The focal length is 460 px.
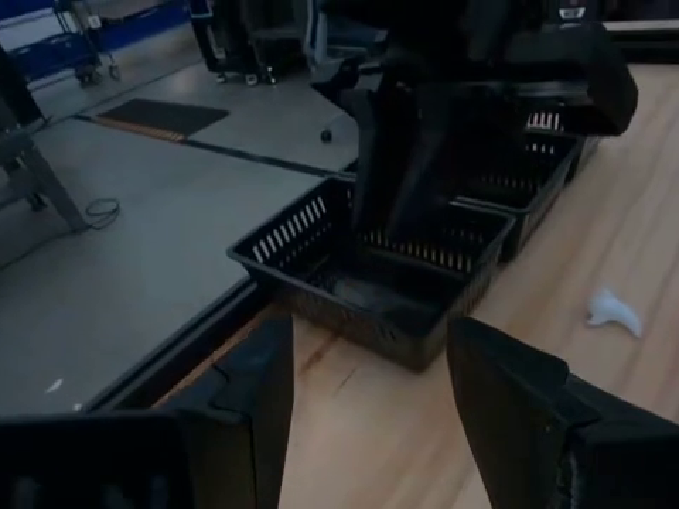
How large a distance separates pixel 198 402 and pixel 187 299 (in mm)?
1727

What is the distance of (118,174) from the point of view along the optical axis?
2.852 meters

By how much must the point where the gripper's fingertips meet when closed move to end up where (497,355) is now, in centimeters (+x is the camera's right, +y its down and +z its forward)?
(1.5, -0.2, -2.7)

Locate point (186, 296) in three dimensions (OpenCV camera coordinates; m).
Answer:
(-0.570, 0.156, 1.716)

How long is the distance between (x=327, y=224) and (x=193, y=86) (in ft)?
14.054

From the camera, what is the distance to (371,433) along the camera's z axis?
236mm

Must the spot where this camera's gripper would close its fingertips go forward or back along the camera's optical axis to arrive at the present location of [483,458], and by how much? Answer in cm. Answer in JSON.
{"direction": "back", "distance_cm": 2.2}

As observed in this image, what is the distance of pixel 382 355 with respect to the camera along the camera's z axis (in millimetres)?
269

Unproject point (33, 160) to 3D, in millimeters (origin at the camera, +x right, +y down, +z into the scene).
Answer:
(-1459, -448, 2209)

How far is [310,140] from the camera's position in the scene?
2.680 meters

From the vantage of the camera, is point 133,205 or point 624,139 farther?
point 133,205

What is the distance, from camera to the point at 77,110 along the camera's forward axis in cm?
413.2

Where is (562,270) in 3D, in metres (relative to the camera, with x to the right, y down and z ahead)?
(0.147, 0.011, 0.298)

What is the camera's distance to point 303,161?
96.94 inches

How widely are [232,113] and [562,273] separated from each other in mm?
3383

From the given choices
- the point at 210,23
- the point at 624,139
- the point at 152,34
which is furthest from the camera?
the point at 152,34

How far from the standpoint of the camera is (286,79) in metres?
3.811

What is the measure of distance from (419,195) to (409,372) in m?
0.106

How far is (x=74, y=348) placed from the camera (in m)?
1.603

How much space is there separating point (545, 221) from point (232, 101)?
11.924ft

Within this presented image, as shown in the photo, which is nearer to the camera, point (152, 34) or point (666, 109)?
point (666, 109)

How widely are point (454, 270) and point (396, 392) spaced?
0.345ft

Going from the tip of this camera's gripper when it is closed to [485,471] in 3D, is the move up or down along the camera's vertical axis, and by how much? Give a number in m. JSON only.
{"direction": "down", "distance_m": 0.022}

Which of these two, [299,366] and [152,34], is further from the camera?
[152,34]

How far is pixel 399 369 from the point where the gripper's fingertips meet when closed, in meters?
0.162

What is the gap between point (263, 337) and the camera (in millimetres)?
89

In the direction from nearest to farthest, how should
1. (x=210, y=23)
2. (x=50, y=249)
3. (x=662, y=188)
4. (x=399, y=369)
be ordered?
(x=399, y=369) → (x=662, y=188) → (x=50, y=249) → (x=210, y=23)
